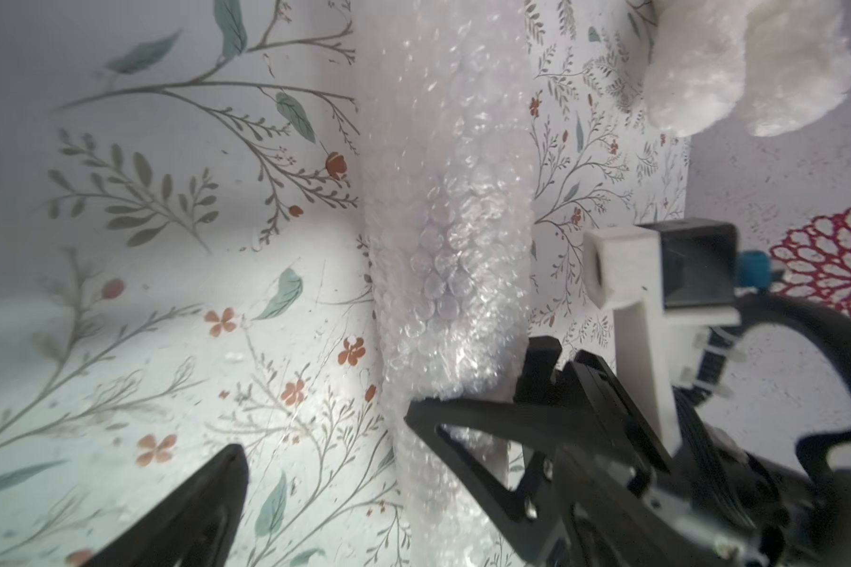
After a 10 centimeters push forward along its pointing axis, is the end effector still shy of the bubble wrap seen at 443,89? No.
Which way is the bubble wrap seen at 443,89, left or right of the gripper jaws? Right.
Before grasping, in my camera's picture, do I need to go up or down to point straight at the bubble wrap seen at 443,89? Up.
